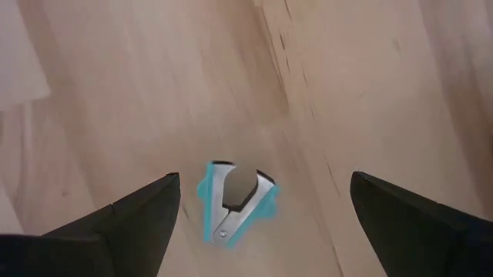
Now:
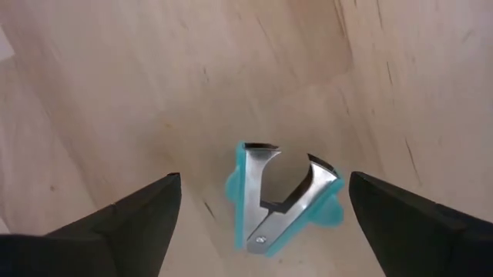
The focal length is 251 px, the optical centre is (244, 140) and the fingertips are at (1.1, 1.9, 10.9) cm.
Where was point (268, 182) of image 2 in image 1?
[228, 189]
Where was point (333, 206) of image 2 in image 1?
[272, 207]
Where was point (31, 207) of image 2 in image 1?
[43, 209]
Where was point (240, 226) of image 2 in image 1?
[208, 223]
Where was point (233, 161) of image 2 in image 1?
[204, 173]
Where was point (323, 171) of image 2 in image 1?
[265, 181]
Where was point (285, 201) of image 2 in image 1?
[241, 204]
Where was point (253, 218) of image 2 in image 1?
[218, 216]
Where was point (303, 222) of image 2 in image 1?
[253, 220]
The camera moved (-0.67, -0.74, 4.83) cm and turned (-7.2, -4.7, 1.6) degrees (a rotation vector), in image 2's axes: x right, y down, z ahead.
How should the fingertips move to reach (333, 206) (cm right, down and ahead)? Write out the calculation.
In image 1: (272, 207)
Lens distortion: small
With the camera's turn undone = (272, 207) rotated by (7.2, 4.7, -1.6) degrees = (294, 174)
Parallax in x = 294 - 333 = -39 px
Pixels from centre = 294 - 244 = 50 px
Depth = (focal length · move right - pixels from centre · move ahead) / parallax = (251 · (-0.67) - 50 · 4.83) / (-39) = (-168.17 - 241.5) / (-39) = -409.67 / (-39) = 10.5 cm
Right of the camera = (x - centre x) · depth / focal length = (333 - 244) · 10.5 / 251 = 3.7 cm
Down from the camera = (y - centre y) · depth / focal length = (206 - 140) · 10.5 / 251 = 2.8 cm
From the fingertips = (right, down, depth) - fingertips = (3.7, 2.8, 10.5) - (1.1, 1.9, 10.9) = (2.6, 0.9, -0.4) cm
Between the fingers? maybe
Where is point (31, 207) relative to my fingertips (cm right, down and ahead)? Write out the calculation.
In image 1: (43, 209)
Lens distortion: small
With the camera's turn undone = (43, 209) rotated by (7.2, 4.7, -1.6) degrees = (81, 178)
Parallax in x = 81 - 31 = 50 px
Pixels from centre = 81 - 244 = -163 px
Depth = (focal length · move right - pixels from centre · move ahead) / parallax = (251 · (-0.67) - (-163) · 4.83) / 50 = (-168.17 - (-787.29)) / 50 = 619.12 / 50 = 12.4 cm
Right of the camera ≈ -10.7 cm
Down from the camera ≈ 3.3 cm
From the fingertips = (right, down, depth) - fingertips = (-10.7, 3.3, 12.4) - (1.1, 1.9, 10.9) = (-11.8, 1.4, 1.5) cm
Between the fingers? no
